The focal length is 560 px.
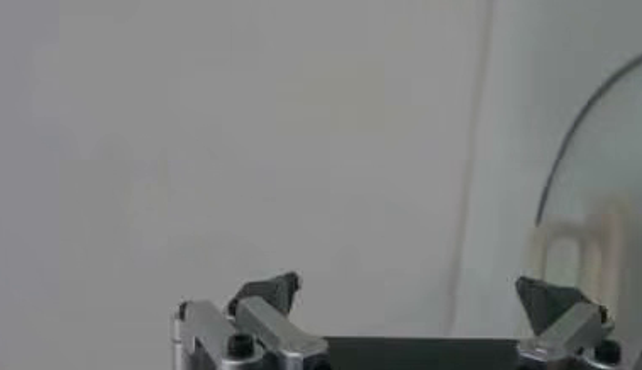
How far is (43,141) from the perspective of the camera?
0.630 meters

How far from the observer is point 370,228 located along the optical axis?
2.074ft

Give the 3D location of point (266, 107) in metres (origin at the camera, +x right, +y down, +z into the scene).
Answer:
(-0.058, -0.085, 0.621)

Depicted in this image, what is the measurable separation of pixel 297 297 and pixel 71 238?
251 millimetres

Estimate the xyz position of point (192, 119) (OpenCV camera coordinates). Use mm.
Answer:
(-138, -72, 624)

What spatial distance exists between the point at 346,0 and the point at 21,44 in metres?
0.349

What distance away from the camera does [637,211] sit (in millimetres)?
307

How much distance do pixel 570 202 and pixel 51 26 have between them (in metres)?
0.550

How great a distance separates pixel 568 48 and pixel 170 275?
18.51 inches

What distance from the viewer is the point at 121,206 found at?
63.4cm

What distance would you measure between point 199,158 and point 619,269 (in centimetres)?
45.9

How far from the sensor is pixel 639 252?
11.95 inches

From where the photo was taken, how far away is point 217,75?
61.9cm

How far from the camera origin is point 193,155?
24.71 inches

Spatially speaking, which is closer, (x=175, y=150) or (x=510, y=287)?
(x=510, y=287)

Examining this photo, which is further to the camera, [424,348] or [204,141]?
[204,141]

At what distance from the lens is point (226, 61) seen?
61.7 centimetres

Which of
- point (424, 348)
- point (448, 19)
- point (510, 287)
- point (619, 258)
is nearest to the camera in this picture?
point (424, 348)

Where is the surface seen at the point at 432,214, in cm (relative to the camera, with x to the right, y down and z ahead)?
(12.8, 3.4, 63.0)

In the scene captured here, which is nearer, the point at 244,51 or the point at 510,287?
the point at 510,287

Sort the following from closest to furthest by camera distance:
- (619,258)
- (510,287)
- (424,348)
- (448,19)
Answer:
1. (424,348)
2. (619,258)
3. (510,287)
4. (448,19)

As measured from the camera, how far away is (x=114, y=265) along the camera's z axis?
0.641 m

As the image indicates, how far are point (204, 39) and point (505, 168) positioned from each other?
34.8 cm
